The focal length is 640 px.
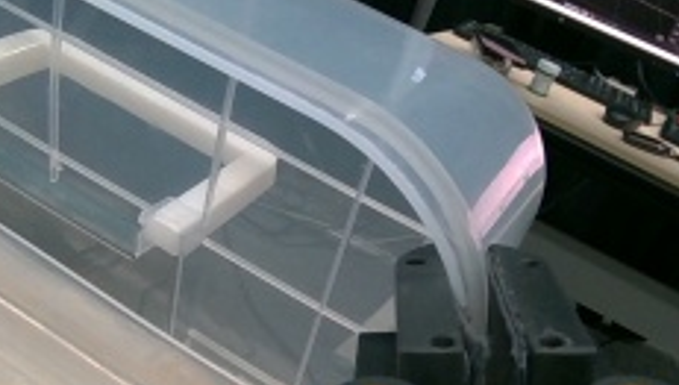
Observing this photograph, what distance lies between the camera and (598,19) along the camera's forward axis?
139.3cm

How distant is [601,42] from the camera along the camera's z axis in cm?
142.2

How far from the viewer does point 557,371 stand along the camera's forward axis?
74mm

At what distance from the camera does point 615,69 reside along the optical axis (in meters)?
1.444

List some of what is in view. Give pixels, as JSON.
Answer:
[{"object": "white handle", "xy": [139, 101]}]

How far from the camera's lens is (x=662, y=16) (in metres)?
1.330

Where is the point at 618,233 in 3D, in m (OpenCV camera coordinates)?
(0.802, 0.116, 1.756)

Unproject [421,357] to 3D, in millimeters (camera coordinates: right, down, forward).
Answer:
(10, 21, 79)

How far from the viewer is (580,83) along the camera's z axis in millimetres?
1268

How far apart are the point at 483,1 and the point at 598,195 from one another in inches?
24.12

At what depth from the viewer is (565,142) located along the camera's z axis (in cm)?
91.4

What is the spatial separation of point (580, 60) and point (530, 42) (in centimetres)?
12.9

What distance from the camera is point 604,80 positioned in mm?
1377
